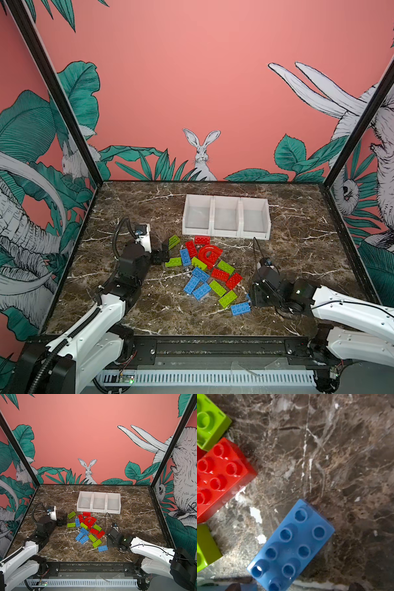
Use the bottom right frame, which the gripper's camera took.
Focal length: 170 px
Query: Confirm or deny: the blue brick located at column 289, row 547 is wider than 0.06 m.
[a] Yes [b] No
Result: [b]
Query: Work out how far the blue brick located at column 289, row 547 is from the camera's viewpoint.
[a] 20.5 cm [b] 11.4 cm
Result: [b]
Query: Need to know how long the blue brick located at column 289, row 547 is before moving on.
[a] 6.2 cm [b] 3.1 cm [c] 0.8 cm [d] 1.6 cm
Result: [a]
